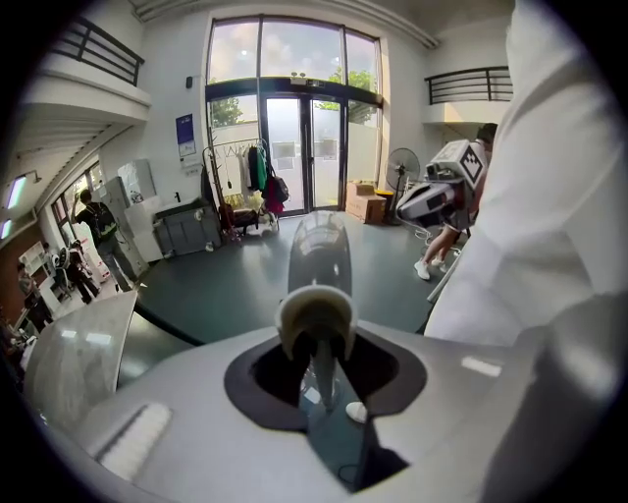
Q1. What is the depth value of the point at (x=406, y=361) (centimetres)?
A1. 5.6 centimetres

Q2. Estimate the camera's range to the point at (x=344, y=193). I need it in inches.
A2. 119.7 inches

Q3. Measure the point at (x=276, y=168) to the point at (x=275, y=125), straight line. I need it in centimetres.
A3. 78.0 centimetres

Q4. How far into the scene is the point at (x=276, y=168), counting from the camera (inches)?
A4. 96.6 inches

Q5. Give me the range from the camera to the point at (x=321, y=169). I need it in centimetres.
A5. 270.1 centimetres

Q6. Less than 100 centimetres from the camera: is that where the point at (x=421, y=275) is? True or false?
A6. False

